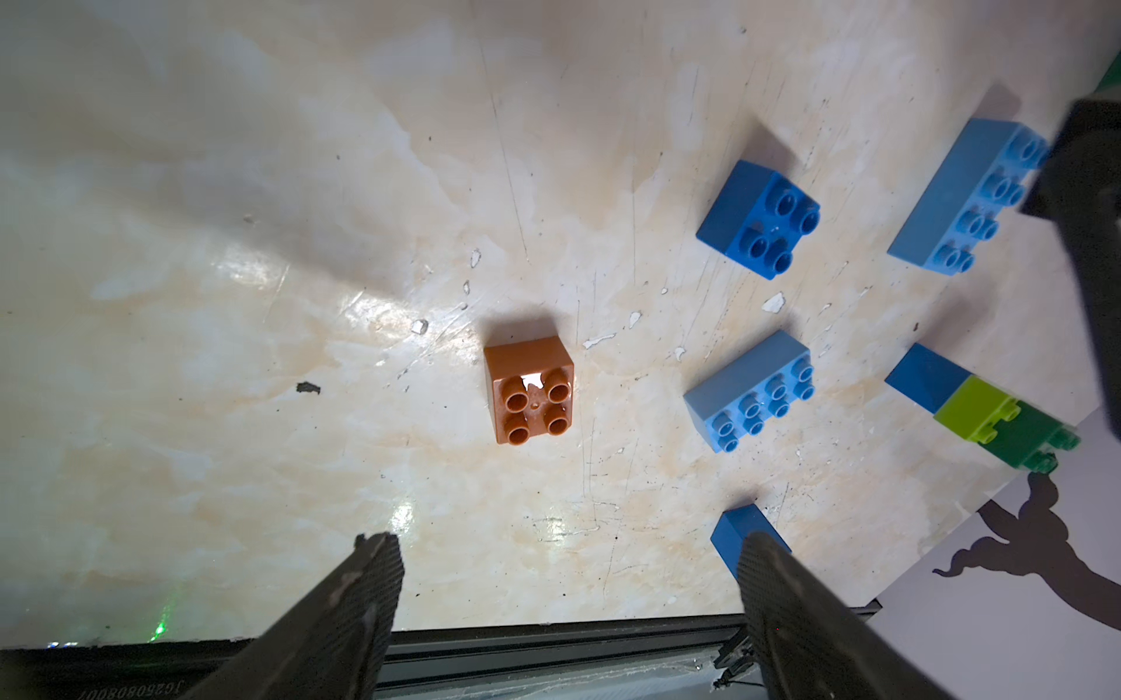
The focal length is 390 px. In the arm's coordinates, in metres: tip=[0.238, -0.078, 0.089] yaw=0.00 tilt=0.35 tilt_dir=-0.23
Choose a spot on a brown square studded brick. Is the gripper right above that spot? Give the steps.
Brown square studded brick: pixel (531, 375)
Where the gripper would land: (511, 404)
Error right in the picture ≈ 0.008 m
Error up in the picture ≈ 0.007 m
Picture right, in the arm's axes = (cos(yaw), sin(yaw)) = (cos(0.00), sin(0.00)) = (1.000, 0.000)
Picture up, in the arm's axes = (-sin(yaw), cos(yaw)) = (0.000, 1.000)
Move = error right * picture right + error up * picture up = 0.008 * (1.000, 0.000) + 0.007 * (0.000, 1.000) = (0.008, 0.007) m
Goal = tip + move = (0.238, -0.078) + (0.008, 0.007) = (0.246, -0.071) m
Distance to move = sqrt(0.008^2 + 0.007^2) = 0.011 m
Lined up (within 0.02 m)? 0.011 < 0.02, so yes
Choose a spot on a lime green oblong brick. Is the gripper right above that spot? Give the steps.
Lime green oblong brick: pixel (978, 404)
Where the gripper would land: (511, 404)
Error right in the picture ≈ 0.261 m
Error up in the picture ≈ -0.054 m
Picture right, in the arm's axes = (cos(yaw), sin(yaw)) = (cos(0.00), sin(0.00)) = (1.000, 0.000)
Picture up, in the arm's axes = (-sin(yaw), cos(yaw)) = (0.000, 1.000)
Move = error right * picture right + error up * picture up = 0.261 * (1.000, 0.000) + (-0.054) * (0.000, 1.000) = (0.261, -0.054) m
Goal = tip + move = (0.238, -0.078) + (0.261, -0.054) = (0.499, -0.132) m
Distance to move = sqrt(0.261^2 + (-0.054)^2) = 0.267 m
Lined up (within 0.02 m)? 0.267 >= 0.02, so no
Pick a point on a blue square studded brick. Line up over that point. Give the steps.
Blue square studded brick: pixel (761, 217)
Where the gripper would land: (511, 404)
Error right in the picture ≈ 0.096 m
Error up in the picture ≈ 0.054 m
Picture right, in the arm's axes = (cos(yaw), sin(yaw)) = (cos(0.00), sin(0.00)) = (1.000, 0.000)
Picture up, in the arm's axes = (-sin(yaw), cos(yaw)) = (0.000, 1.000)
Move = error right * picture right + error up * picture up = 0.096 * (1.000, 0.000) + 0.054 * (0.000, 1.000) = (0.096, 0.054) m
Goal = tip + move = (0.238, -0.078) + (0.096, 0.054) = (0.334, -0.024) m
Distance to move = sqrt(0.096^2 + 0.054^2) = 0.110 m
Already lined up (within 0.02 m)? 0.110 >= 0.02, so no
